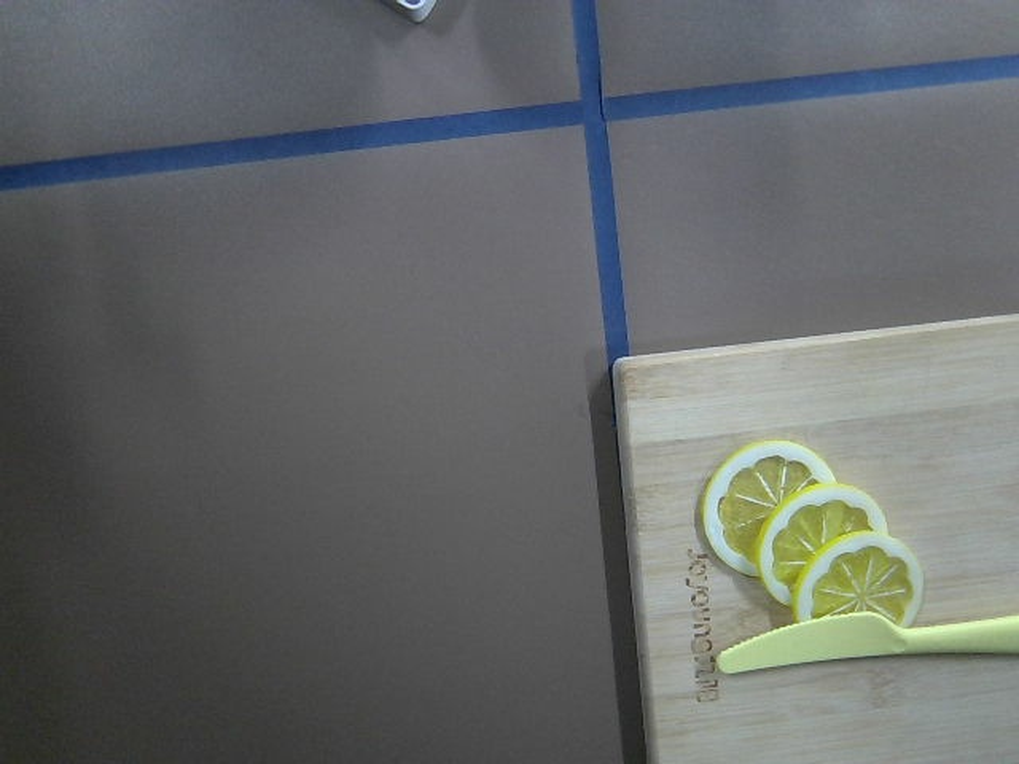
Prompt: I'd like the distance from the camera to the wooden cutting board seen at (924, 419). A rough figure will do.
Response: Estimated at 32 centimeters.

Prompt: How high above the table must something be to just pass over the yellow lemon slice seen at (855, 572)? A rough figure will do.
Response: Its top is 2 centimeters up.

